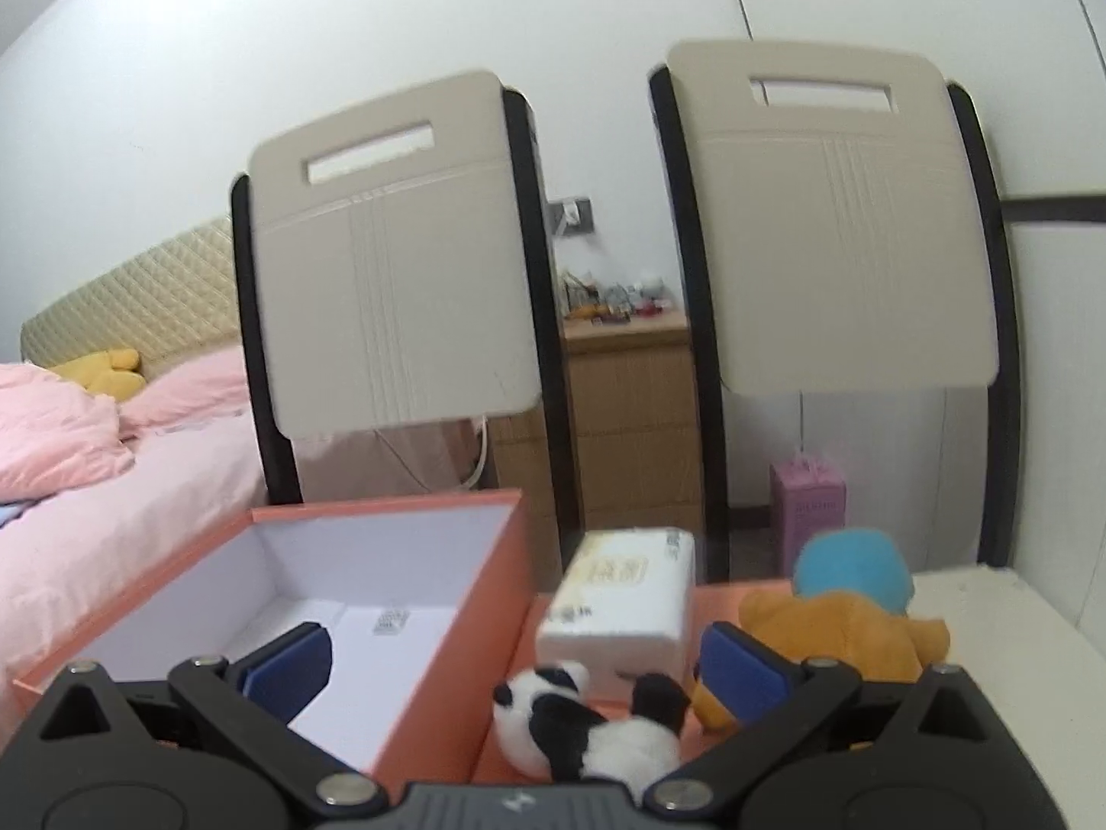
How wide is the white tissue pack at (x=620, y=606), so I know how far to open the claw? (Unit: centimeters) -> approximately 8.6 cm
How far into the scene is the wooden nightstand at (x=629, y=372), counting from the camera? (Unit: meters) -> approximately 0.921 m
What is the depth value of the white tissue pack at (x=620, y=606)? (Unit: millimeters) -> approximately 330 mm
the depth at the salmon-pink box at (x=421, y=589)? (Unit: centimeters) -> approximately 54.8 cm
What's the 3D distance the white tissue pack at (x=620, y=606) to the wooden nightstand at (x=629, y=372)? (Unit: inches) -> approximately 26.0 in
